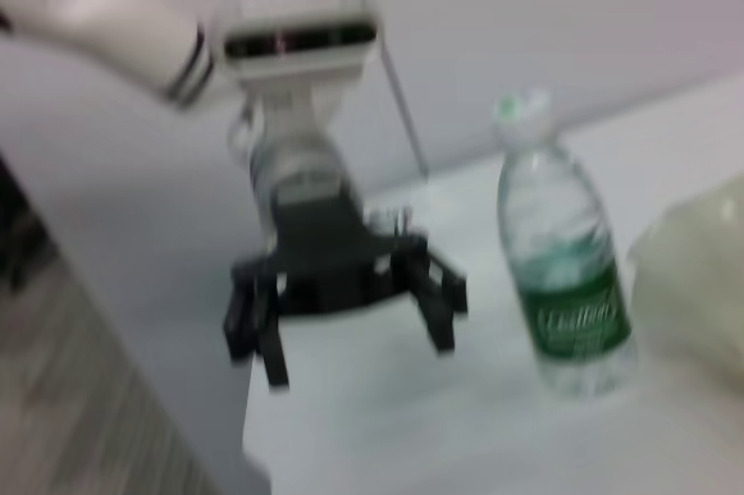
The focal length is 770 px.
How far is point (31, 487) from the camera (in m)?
1.817
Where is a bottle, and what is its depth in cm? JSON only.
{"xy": [562, 275], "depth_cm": 41.4}
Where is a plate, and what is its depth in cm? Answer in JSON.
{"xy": [716, 288], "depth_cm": 48.8}
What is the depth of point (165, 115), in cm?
82.3
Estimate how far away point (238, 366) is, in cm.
97.7
